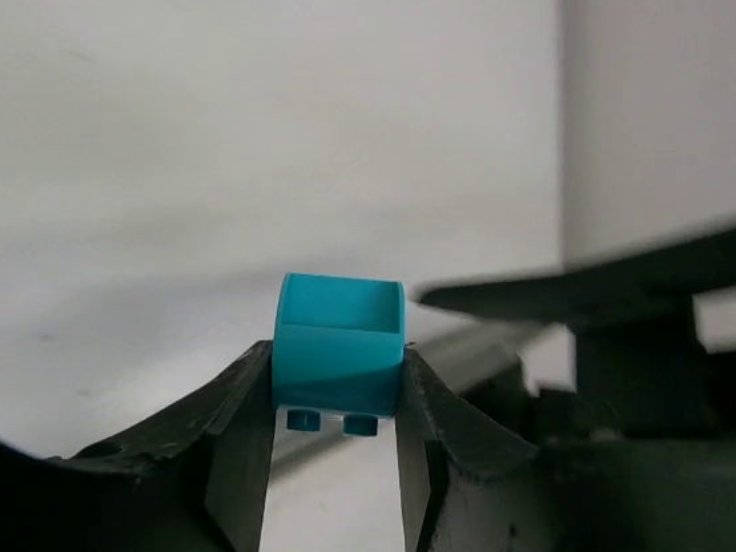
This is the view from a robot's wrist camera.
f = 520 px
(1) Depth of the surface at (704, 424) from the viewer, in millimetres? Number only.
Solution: 163
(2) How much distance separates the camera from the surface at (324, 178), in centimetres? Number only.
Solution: 43.8
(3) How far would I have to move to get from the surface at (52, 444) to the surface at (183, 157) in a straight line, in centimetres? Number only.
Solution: 19.3
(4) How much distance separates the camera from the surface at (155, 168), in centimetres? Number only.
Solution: 33.1
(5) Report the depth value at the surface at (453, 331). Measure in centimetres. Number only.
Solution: 59.8
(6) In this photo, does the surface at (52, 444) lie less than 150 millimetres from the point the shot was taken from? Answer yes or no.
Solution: No
